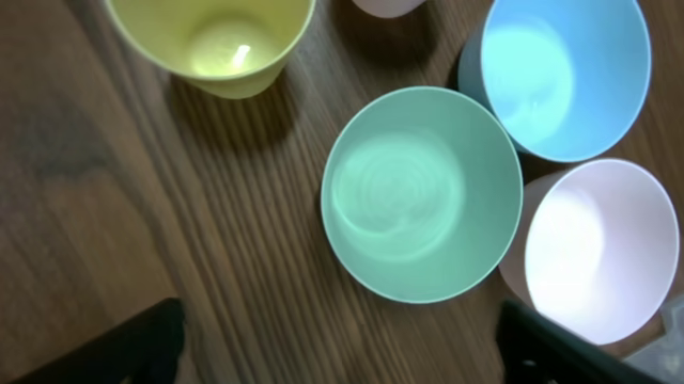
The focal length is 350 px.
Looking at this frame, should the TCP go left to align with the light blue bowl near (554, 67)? no
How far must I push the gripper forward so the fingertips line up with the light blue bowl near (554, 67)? About 20.2cm, forward only.
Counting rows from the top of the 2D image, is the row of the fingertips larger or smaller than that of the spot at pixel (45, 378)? The row number is smaller for the fingertips.
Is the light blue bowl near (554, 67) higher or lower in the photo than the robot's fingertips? In the photo, the light blue bowl near (554, 67) appears higher than the robot's fingertips.
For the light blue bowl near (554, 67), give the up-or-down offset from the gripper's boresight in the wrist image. Go 4.3cm up.
